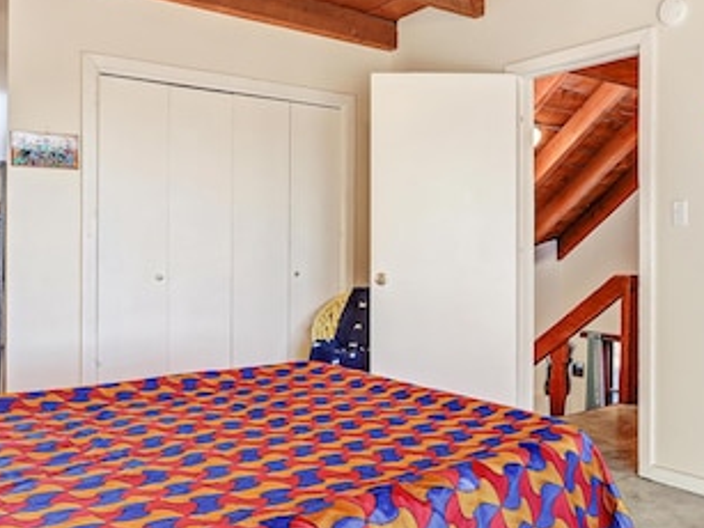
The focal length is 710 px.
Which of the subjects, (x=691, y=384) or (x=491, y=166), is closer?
(x=691, y=384)

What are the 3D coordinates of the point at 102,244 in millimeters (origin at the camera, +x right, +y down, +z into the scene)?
(-1243, -101, 3790)

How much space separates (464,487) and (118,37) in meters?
3.18

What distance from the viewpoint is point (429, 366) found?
156 inches

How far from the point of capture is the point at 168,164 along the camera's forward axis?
3972 mm

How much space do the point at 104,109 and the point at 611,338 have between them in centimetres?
477

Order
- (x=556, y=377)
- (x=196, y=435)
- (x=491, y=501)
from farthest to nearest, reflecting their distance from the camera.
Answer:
(x=556, y=377) > (x=196, y=435) > (x=491, y=501)

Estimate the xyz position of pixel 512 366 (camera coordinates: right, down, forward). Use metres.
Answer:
(0.88, 0.56, 3.81)

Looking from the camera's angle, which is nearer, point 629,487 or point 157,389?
point 157,389

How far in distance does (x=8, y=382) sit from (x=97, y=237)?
0.79 meters

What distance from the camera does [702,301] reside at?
290 cm

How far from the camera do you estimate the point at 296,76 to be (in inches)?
172

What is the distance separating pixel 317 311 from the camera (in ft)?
14.8

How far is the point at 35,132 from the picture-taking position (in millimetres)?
3608

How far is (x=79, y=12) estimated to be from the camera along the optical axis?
12.1ft

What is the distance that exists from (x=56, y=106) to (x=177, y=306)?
117cm

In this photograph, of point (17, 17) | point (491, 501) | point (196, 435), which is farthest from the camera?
point (17, 17)

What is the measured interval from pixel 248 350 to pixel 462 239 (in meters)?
1.41

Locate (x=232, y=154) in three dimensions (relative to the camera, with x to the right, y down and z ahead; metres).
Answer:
(-0.66, -0.62, 4.17)

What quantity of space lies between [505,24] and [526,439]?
285 cm

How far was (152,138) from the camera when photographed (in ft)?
12.9

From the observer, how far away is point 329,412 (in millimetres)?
2089

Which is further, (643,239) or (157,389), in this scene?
(643,239)
